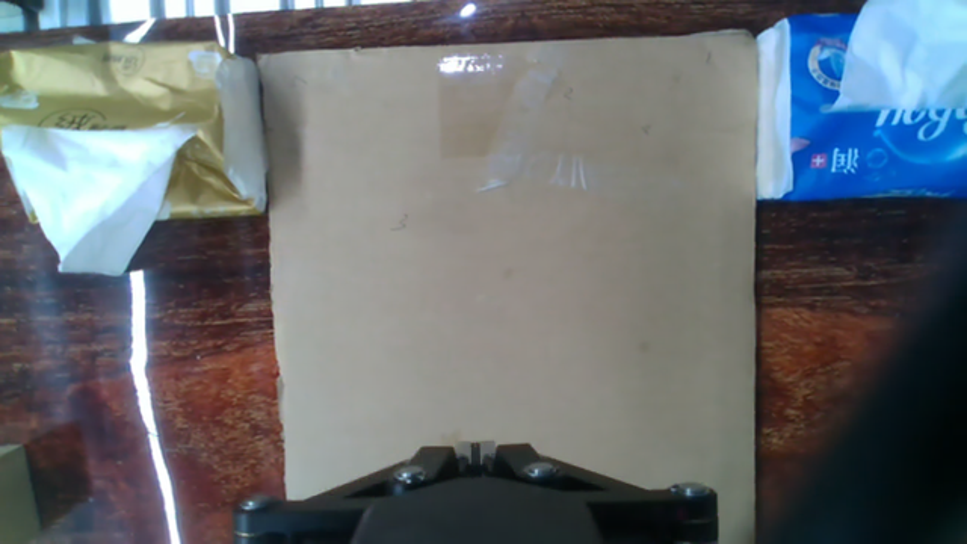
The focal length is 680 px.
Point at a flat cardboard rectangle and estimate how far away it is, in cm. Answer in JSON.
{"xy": [514, 259], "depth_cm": 40.5}
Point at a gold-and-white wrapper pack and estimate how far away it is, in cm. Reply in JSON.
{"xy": [123, 136], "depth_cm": 35.6}
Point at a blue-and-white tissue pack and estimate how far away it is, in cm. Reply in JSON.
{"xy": [861, 105], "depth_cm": 35.0}
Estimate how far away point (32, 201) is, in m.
0.38
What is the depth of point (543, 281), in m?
0.41
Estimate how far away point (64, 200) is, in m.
0.38
